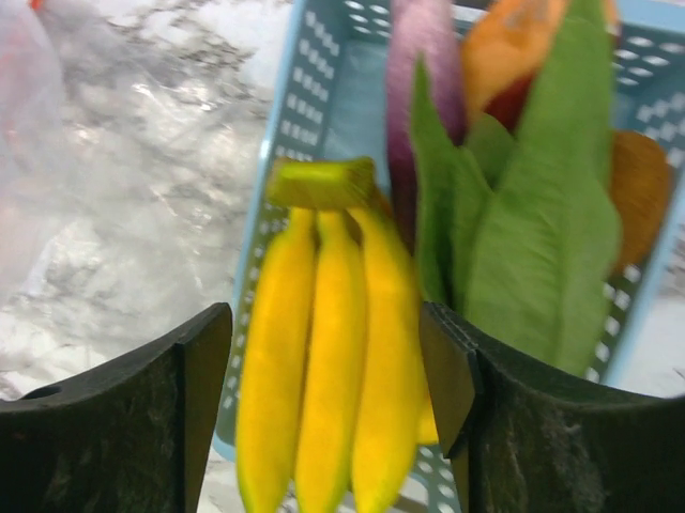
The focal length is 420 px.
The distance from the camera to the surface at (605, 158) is 162 millimeters.
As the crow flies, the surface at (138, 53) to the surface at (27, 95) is 113 millimeters.
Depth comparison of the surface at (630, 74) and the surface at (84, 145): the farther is the surface at (84, 145).
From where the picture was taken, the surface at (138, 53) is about 328 millimeters away.
